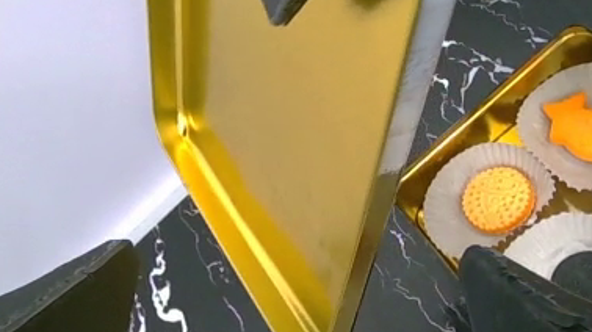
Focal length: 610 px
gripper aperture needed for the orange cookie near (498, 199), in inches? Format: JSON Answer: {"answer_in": 1.9}
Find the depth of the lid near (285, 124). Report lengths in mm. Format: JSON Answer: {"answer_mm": 233}
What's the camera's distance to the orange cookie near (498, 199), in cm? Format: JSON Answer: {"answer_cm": 41.1}
